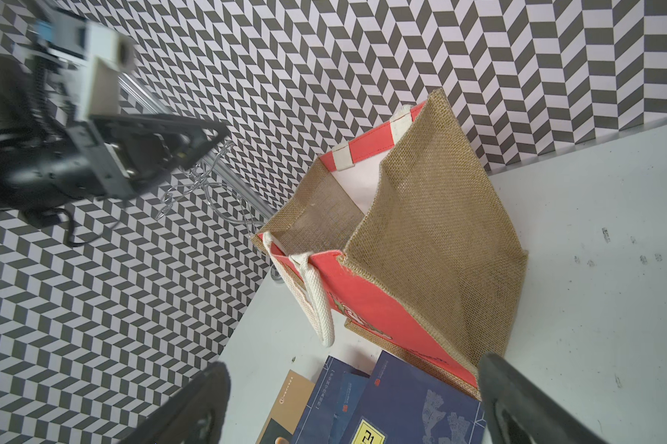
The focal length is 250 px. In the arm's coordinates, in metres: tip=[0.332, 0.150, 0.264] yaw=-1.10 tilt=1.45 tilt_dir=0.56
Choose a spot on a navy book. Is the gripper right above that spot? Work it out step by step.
Navy book: at (410, 409)
Going straight down, the gripper lands: below the image
Offset right in the image ≈ -0.057 m
Offset up in the image ≈ 0.071 m
Image right, in the arm's axes = (cos(yaw), sin(yaw)) = (cos(-1.10), sin(-1.10)) = (0.454, -0.891)
Image up, in the arm's axes = (-sin(yaw), cos(yaw)) = (0.891, 0.454)
Move = offset right × image right + offset up × image up = -0.057 × (0.454, -0.891) + 0.071 × (0.891, 0.454) = (0.037, 0.083) m
New position = tip + move = (0.332, 0.150) + (0.037, 0.083) = (0.369, 0.233) m
Length of the move = √(0.037² + 0.083²) = 0.091 m
Lined up (within 0.02 m)? 0.091 ≥ 0.02, so no
